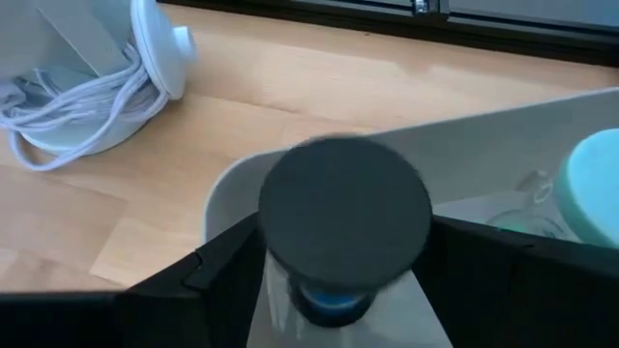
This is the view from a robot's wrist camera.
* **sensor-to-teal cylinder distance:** 8.6 cm
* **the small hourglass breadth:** 4.3 cm
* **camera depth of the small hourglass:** 7.7 cm
